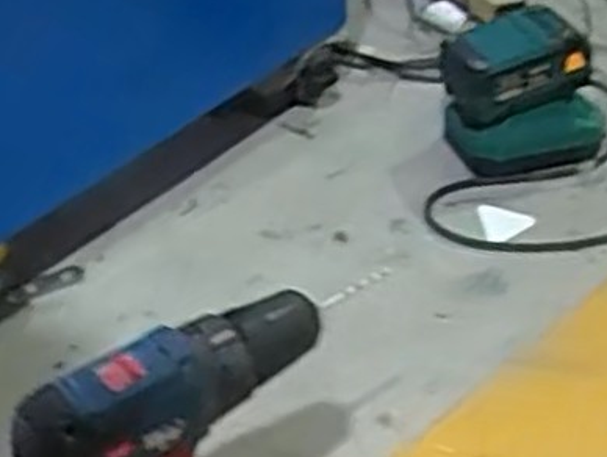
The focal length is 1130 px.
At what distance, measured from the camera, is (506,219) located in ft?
3.112

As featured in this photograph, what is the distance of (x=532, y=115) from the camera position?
968 mm

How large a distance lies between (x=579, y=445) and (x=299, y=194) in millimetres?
341

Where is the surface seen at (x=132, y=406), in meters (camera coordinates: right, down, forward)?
(-0.075, 0.077, 0.502)

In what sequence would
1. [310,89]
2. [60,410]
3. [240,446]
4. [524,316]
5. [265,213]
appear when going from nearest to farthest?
[60,410]
[240,446]
[524,316]
[265,213]
[310,89]

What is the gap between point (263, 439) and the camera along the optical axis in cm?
75.6

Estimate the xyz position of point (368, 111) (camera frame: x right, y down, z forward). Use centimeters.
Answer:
(6.3, -11.3, 109.5)

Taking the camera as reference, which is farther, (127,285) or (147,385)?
(127,285)

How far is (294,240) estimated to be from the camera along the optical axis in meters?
0.926

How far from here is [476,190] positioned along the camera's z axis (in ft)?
3.179

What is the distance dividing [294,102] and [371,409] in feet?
1.285

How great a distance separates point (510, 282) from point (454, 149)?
171mm

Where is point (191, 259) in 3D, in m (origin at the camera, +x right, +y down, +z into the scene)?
(-0.090, 0.024, 0.920)

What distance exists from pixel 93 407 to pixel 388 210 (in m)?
0.493

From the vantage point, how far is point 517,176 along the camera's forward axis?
0.992 meters

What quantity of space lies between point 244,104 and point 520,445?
432mm

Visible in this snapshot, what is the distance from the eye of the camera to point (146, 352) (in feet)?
1.697

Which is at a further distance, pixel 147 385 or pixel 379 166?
pixel 379 166

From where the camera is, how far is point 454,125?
3.339ft

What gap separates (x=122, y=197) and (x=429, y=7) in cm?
47.0

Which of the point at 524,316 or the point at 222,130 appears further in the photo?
the point at 222,130

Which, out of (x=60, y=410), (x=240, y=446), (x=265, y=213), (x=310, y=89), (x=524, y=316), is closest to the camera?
(x=60, y=410)

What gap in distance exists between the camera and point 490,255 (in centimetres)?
91.8
